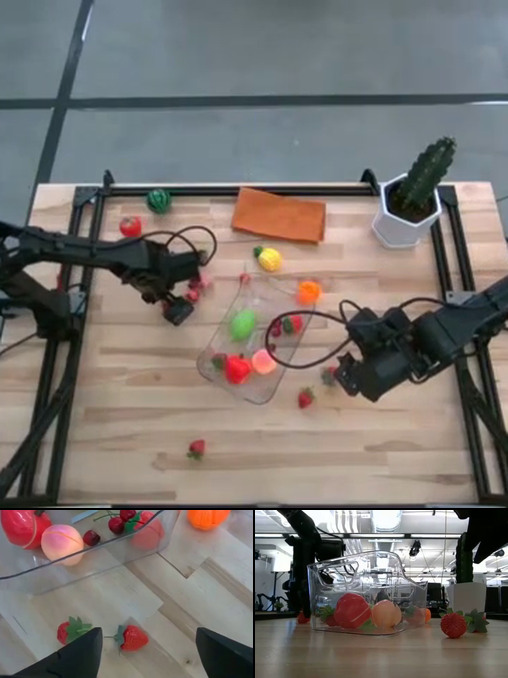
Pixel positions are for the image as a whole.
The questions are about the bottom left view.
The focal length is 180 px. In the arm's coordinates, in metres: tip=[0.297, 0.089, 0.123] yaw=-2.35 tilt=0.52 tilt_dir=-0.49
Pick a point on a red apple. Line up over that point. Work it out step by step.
Red apple: pixel (24, 523)
Spot straight below the gripper: (162, 632)
Gap right in the image ≈ -0.167 m
Gap up in the image ≈ 0.134 m
Image right, in the arm's axes = (cos(yaw), sin(yaw)) = (cos(-2.35), sin(-2.35)) = (-0.703, -0.711)
Image up, in the arm's axes = (-sin(yaw), cos(yaw)) = (0.711, -0.703)
Move = gap right · image right + gap up · image up = -0.167 · (-0.703, -0.711) + 0.134 · (0.711, -0.703) = (0.213, 0.025) m
New position = tip + move = (0.297, 0.089) + (0.213, 0.025) = (0.510, 0.114) m
Length of the move = √(0.213² + 0.025²) = 0.214 m
Lined up already (within 0.02 m)? 0.214 ≥ 0.02, so no
